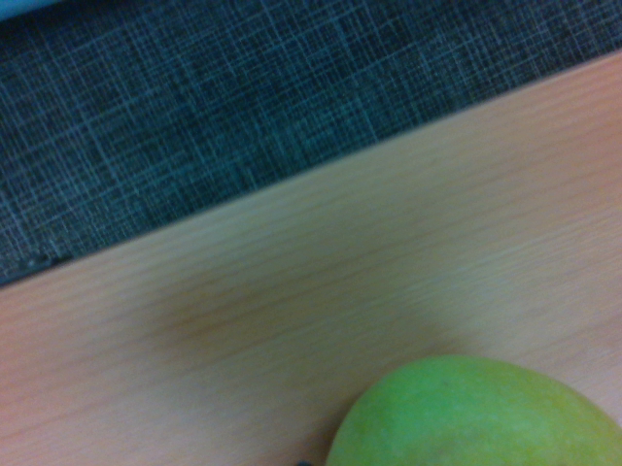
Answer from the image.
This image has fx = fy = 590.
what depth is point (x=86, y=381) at Around 12.1cm
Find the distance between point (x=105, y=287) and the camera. Around 12.1cm
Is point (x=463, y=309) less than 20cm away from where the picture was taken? Yes
